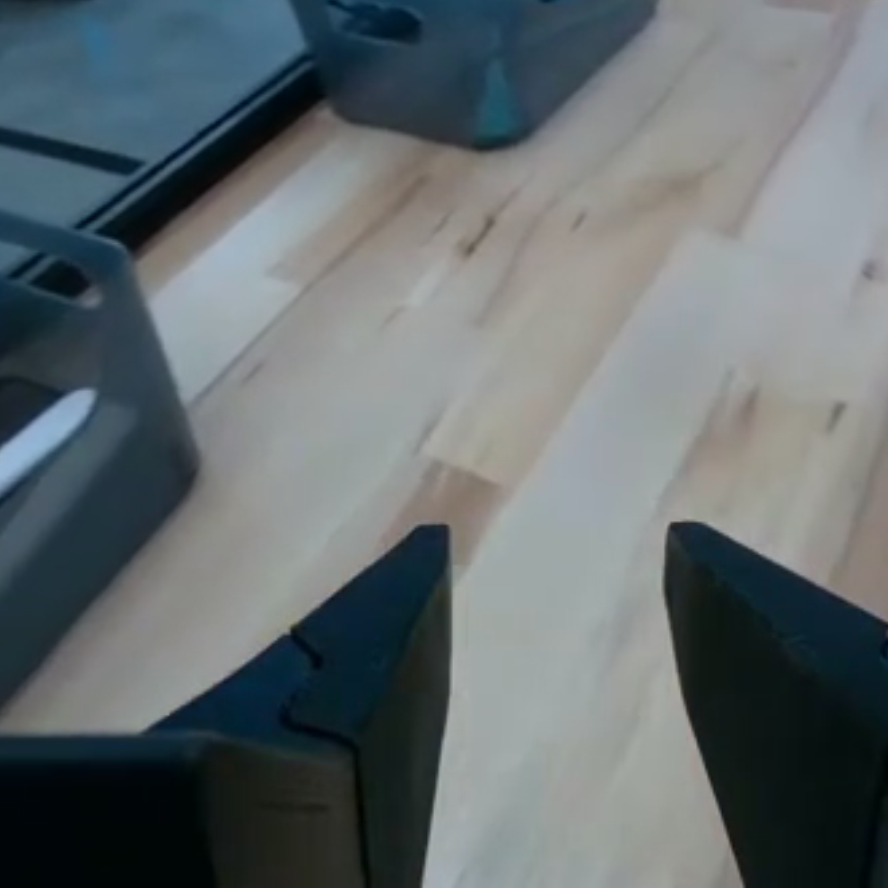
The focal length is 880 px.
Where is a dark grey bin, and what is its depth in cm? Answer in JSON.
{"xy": [466, 14], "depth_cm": 37.2}
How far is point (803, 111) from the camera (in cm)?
41.0
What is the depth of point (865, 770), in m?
0.06
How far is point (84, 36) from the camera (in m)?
2.67
